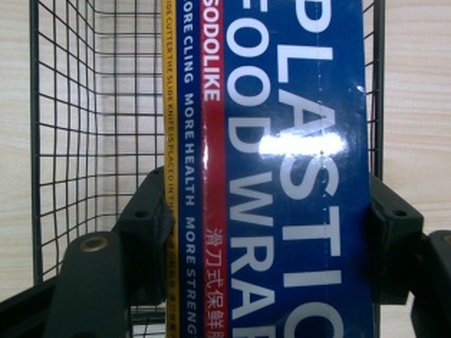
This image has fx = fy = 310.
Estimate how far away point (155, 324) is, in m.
0.210
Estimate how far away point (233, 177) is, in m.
0.065
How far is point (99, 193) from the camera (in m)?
0.207
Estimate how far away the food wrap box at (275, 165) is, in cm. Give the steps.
True size ≈ 4.4 cm
Edge pixels: (166, 168), (367, 164)
Size in the image = √((367 - 166)² + (168 - 164)²) = 201 px
Distance from the camera = focal length × true size / size in the image = 310 × 4.4 / 201 = 6.8 cm
